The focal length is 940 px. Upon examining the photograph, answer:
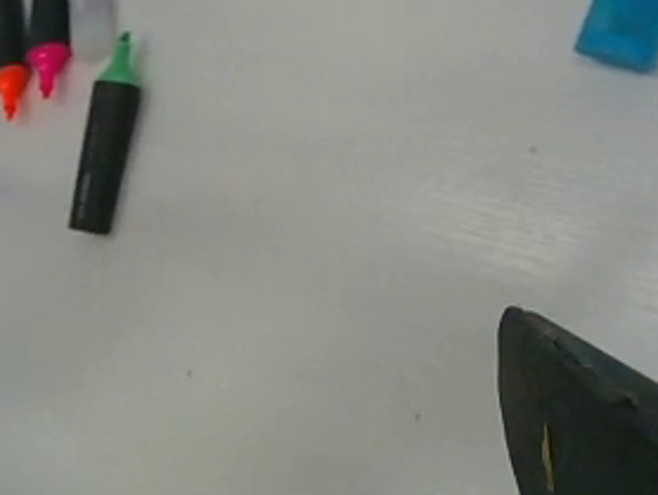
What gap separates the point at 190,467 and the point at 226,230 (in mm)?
99

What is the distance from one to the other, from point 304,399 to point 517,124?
12.9 centimetres

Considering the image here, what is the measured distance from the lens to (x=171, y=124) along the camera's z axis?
42.9 cm

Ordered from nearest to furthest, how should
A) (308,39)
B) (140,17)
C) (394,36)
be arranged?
(394,36)
(308,39)
(140,17)

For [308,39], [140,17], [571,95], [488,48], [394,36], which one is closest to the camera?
[571,95]

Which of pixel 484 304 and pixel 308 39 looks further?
pixel 308 39

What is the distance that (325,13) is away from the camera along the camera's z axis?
1.263 ft

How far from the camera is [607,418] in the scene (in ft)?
0.35

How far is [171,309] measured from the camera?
1.339 ft

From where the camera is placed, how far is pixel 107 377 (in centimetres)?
42.4

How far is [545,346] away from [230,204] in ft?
0.92

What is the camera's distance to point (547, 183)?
1.034 feet

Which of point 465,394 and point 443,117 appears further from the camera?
point 443,117

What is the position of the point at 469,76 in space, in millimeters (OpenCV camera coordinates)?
(50, -61, 339)

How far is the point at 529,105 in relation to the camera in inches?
12.75

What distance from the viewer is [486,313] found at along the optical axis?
320 mm

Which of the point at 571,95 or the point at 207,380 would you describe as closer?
the point at 571,95

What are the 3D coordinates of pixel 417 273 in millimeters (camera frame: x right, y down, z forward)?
(31, 9, 338)

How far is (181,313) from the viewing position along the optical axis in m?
0.40

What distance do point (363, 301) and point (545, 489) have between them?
8.80 inches

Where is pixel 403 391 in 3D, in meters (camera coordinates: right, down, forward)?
(0.026, 0.050, 0.333)

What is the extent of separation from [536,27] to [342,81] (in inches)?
3.22

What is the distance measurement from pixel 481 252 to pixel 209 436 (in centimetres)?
13.9
